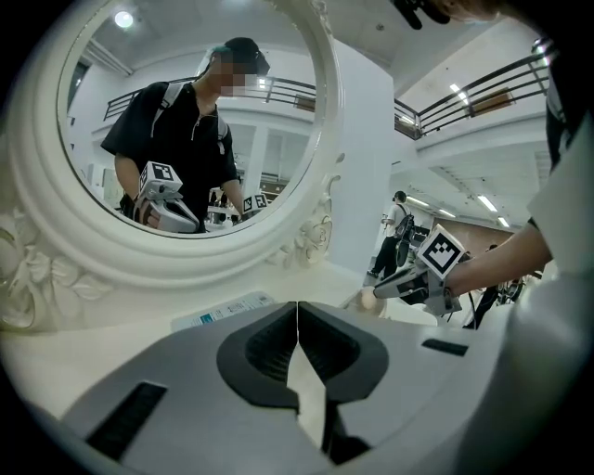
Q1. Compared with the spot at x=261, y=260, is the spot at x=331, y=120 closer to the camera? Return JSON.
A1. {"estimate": false}

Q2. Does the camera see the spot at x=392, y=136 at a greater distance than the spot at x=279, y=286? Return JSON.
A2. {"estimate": true}

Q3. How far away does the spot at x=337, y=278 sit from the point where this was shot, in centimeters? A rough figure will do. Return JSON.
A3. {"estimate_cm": 35}

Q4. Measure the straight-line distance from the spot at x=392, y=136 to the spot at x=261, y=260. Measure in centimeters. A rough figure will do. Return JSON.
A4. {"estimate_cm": 93}

